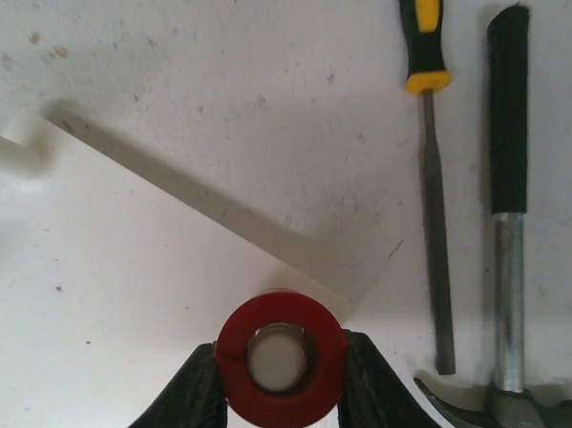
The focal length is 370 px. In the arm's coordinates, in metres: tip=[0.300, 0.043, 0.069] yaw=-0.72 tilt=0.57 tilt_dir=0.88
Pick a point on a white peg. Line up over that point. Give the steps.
White peg: at (277, 360)
Where the gripper would land: (275, 354)
Offset right in the image ~ 0.000 m
Offset up in the image ~ 0.001 m
Image right, in the arm's axes = (cos(yaw), sin(yaw)) = (cos(-0.72), sin(-0.72)) = (0.752, -0.659)
Image up, in the arm's axes = (-sin(yaw), cos(yaw)) = (0.659, 0.752)
Move = offset right * image right + offset up * image up = 0.000 * (0.752, -0.659) + 0.001 * (0.659, 0.752) = (0.001, 0.001) m
New position = tip + move = (0.300, 0.043) + (0.001, 0.001) = (0.301, 0.044) m
Length of the move = sqrt(0.001**2 + 0.001**2) = 0.001 m
Lined up already (within 0.02 m)? 0.001 < 0.02, so yes
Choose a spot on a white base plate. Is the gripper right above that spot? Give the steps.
White base plate: at (114, 287)
Where the gripper would land: (275, 354)
Offset right in the image ~ -0.067 m
Offset up in the image ~ 0.014 m
Image right, in the arm's axes = (cos(yaw), sin(yaw)) = (cos(-0.72), sin(-0.72)) = (0.752, -0.659)
Image up, in the arm's axes = (-sin(yaw), cos(yaw)) = (0.659, 0.752)
Move = offset right * image right + offset up * image up = -0.067 * (0.752, -0.659) + 0.014 * (0.659, 0.752) = (-0.041, 0.055) m
New position = tip + move = (0.300, 0.043) + (-0.041, 0.055) = (0.259, 0.098) m
Length of the move = sqrt((-0.041)**2 + 0.055**2) = 0.069 m
Lined up (within 0.02 m)? 0.069 >= 0.02, so no
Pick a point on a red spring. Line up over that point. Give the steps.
Red spring: at (280, 413)
Where the gripper would land: (275, 354)
Offset right in the image ~ 0.001 m
Offset up in the image ~ -0.011 m
Image right, in the arm's axes = (cos(yaw), sin(yaw)) = (cos(-0.72), sin(-0.72)) = (0.752, -0.659)
Image up, in the arm's axes = (-sin(yaw), cos(yaw)) = (0.659, 0.752)
Move = offset right * image right + offset up * image up = 0.001 * (0.752, -0.659) + (-0.011) * (0.659, 0.752) = (-0.006, -0.009) m
New position = tip + move = (0.300, 0.043) + (-0.006, -0.009) = (0.294, 0.034) m
Length of the move = sqrt((-0.006)**2 + (-0.009)**2) = 0.011 m
Lined up already (within 0.02 m)? 0.011 < 0.02, so yes
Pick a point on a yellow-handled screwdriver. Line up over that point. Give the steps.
Yellow-handled screwdriver: at (428, 143)
Where the gripper would land: (275, 354)
Offset right in the image ~ 0.062 m
Offset up in the image ~ 0.073 m
Image right, in the arm's axes = (cos(yaw), sin(yaw)) = (cos(-0.72), sin(-0.72)) = (0.752, -0.659)
Image up, in the arm's axes = (-sin(yaw), cos(yaw)) = (0.659, 0.752)
Move = offset right * image right + offset up * image up = 0.062 * (0.752, -0.659) + 0.073 * (0.659, 0.752) = (0.095, 0.014) m
New position = tip + move = (0.300, 0.043) + (0.095, 0.014) = (0.395, 0.057) m
Length of the move = sqrt(0.095**2 + 0.014**2) = 0.096 m
Lined up already (within 0.02 m)? 0.096 >= 0.02, so no
